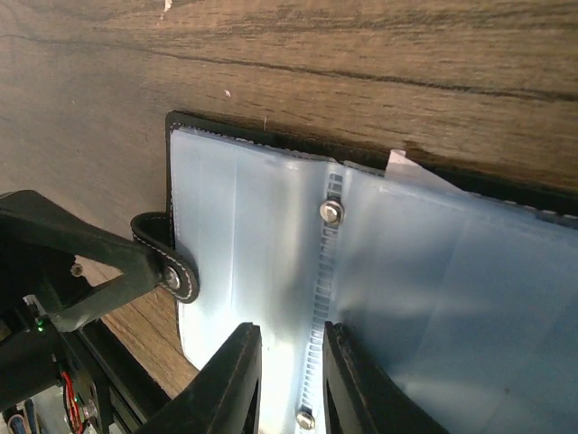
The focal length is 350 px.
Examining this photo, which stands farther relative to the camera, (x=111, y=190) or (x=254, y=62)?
(x=111, y=190)

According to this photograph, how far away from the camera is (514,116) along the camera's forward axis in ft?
0.202

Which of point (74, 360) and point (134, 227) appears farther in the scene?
point (74, 360)

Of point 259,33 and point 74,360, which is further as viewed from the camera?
point 74,360

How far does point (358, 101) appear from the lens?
0.266 feet

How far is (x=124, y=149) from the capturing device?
0.548 feet

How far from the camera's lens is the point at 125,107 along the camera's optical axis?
156mm

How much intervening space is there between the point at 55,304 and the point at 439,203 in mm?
165

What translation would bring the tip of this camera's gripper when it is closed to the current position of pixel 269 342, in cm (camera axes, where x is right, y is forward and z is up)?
(-0.7, 1.4, -0.4)

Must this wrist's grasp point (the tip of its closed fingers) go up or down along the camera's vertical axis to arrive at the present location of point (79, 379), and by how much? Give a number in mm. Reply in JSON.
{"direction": "down", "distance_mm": 105}

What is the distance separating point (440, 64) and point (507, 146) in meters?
0.020

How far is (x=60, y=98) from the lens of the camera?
0.686 feet

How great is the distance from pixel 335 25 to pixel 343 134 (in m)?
0.025

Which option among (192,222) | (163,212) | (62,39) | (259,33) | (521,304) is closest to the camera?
(521,304)

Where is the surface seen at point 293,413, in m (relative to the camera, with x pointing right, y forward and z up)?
(0.002, 0.113, -0.063)

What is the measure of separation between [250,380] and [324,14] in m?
0.088

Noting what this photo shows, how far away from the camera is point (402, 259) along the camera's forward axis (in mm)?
75

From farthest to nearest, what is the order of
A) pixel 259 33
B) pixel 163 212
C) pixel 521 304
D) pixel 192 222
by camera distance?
pixel 163 212 → pixel 192 222 → pixel 259 33 → pixel 521 304

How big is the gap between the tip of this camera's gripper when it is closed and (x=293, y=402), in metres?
0.029

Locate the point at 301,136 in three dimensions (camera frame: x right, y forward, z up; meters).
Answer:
(0.004, 0.094, 0.021)

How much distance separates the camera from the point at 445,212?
67 mm

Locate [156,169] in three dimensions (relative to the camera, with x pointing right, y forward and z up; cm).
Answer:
(-5.6, 15.0, 2.0)

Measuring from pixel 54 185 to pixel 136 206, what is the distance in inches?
5.23

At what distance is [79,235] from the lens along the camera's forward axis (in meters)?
0.133

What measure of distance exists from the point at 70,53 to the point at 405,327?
208 mm

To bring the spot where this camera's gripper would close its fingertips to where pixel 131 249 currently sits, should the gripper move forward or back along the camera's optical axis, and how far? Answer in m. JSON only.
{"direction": "forward", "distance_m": 0.034}

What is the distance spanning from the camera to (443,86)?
0.068 m
